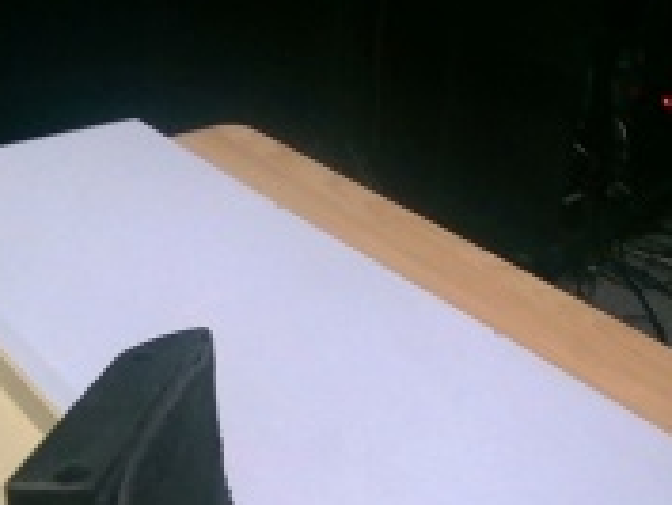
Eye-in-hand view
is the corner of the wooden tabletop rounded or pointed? rounded
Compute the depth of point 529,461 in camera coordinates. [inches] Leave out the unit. 14.7
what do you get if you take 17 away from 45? 45 minus 17 is 28.
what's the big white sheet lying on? a wooden table
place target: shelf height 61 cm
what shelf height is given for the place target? 61 cm
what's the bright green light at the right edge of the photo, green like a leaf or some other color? red
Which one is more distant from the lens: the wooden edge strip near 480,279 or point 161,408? wooden edge strip near 480,279
